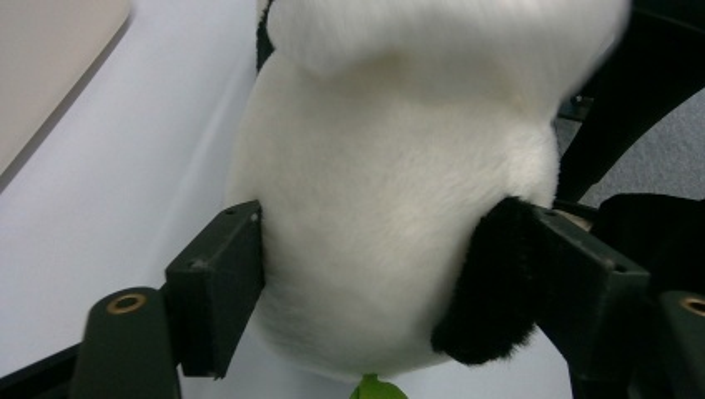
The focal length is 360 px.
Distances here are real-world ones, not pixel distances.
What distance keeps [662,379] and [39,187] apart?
269 mm

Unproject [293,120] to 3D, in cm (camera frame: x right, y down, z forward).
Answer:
(-1.7, -2.3, 10.3)

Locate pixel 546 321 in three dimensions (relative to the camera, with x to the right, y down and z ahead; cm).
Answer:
(4.5, 2.8, 8.3)

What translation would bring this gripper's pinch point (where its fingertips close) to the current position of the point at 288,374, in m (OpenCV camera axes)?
(-0.040, 0.076, 0.057)

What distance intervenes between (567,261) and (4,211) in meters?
0.26

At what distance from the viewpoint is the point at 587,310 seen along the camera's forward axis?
0.230 ft

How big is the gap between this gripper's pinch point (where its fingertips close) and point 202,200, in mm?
135

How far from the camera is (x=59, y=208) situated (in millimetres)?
195

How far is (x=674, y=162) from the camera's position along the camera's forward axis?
3.950 feet

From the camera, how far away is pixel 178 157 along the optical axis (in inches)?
8.63

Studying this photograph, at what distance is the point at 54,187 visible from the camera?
20.1 cm

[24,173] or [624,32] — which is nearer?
[24,173]

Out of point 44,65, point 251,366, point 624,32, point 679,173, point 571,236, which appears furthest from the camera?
point 679,173

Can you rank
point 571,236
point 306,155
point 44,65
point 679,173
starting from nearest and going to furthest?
point 571,236, point 306,155, point 44,65, point 679,173

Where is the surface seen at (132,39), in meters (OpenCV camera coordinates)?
(-0.160, -0.117, 0.260)

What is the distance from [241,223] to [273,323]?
34 mm

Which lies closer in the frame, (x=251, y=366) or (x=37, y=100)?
(x=251, y=366)

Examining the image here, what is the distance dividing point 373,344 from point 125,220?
17.0 cm

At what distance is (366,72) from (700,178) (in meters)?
1.58

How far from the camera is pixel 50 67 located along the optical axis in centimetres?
20.6

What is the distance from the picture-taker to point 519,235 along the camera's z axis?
0.263ft

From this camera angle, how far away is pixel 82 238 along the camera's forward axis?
0.19 m

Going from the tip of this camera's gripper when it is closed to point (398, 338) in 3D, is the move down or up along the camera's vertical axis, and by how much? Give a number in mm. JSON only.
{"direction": "down", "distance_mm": 26}

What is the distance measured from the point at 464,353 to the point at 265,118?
0.258 feet

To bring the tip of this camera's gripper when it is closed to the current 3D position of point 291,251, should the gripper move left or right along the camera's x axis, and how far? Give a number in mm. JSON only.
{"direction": "left", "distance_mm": 25}

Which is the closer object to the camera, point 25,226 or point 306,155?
point 306,155

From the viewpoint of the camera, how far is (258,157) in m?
0.09
